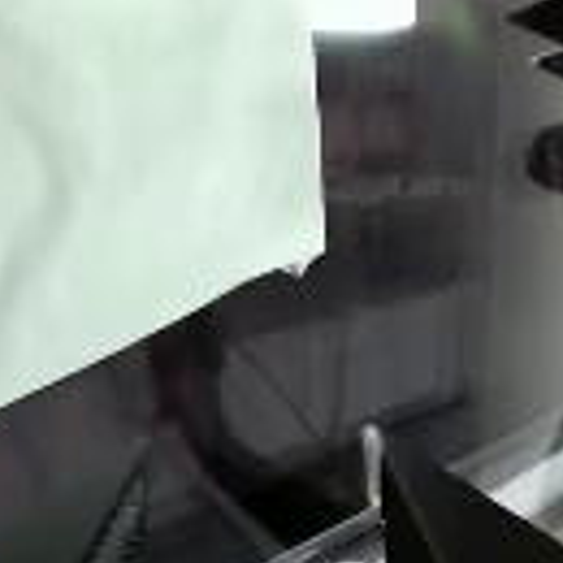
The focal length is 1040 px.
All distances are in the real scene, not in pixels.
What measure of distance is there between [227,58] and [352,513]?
0.28 metres

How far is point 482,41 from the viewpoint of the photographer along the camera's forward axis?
2.109 feet

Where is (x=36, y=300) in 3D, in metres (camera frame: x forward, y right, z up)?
(0.390, -0.092, -0.007)

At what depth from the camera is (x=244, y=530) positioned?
51.8cm

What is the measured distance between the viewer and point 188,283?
457 mm

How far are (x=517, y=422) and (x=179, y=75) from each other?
1.401 ft

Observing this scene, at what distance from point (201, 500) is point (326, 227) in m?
0.15

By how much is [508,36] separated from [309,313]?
0.821ft

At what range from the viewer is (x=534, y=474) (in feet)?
2.59

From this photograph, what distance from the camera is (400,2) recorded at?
56.7 centimetres

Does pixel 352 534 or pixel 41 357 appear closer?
pixel 41 357

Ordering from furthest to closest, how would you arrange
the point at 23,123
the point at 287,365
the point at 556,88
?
the point at 556,88 > the point at 287,365 > the point at 23,123

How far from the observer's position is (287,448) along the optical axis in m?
0.54

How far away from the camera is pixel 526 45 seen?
27.03 inches

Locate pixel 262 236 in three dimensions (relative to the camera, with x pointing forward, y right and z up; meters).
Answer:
(0.492, -0.009, 0.021)

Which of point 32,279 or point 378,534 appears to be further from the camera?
point 378,534

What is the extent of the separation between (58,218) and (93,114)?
0.04m

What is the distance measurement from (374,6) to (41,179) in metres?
0.24

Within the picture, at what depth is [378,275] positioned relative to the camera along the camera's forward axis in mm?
585

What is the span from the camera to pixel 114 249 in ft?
1.37

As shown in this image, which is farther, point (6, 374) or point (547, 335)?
point (547, 335)

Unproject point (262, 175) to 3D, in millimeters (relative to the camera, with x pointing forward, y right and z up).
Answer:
(485, -9, 49)

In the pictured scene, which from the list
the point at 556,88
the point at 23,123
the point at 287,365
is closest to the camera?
the point at 23,123
